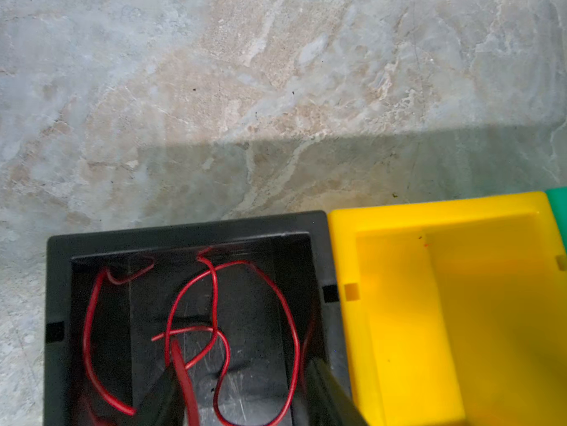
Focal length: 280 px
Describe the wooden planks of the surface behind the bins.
The surface isn't wooden planks; it has a grey and beige marble-like pattern.
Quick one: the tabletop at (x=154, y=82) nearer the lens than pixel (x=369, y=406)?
nope
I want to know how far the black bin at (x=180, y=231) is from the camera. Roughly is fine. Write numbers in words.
eleven centimetres
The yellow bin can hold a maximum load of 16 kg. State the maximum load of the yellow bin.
16 kg
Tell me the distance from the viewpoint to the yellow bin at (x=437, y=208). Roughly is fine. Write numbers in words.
fifteen centimetres
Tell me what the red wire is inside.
The red wire is inside the black bin.
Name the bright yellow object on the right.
A plastic bin
